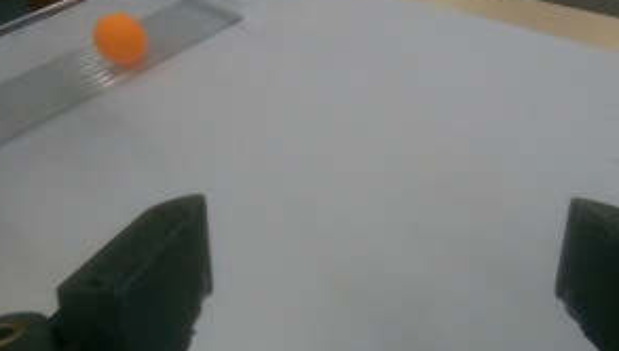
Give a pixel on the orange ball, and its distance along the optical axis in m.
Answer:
[121, 37], 0.380 m

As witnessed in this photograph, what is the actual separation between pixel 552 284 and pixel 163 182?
0.229 meters

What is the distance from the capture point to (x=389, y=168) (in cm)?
27.7

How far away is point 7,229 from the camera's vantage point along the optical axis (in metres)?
0.285

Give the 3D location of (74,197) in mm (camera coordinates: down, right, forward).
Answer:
(14, -146, 297)

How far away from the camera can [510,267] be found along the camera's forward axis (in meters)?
0.214

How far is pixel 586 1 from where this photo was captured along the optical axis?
169.2 centimetres

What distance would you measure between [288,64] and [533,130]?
197 millimetres

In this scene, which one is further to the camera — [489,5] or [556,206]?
[489,5]

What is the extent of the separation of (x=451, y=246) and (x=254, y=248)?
4.04 inches

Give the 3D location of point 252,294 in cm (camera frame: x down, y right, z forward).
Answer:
(5.9, -2.7, 22.6)

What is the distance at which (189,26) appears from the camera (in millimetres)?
417

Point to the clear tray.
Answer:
[53, 83]

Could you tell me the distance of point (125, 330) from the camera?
6.5cm

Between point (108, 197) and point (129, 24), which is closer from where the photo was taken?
point (108, 197)

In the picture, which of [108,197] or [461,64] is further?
[461,64]

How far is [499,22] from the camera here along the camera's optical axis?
38.6 cm

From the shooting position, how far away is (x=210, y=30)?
0.432m

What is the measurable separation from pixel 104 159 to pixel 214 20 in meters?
0.178
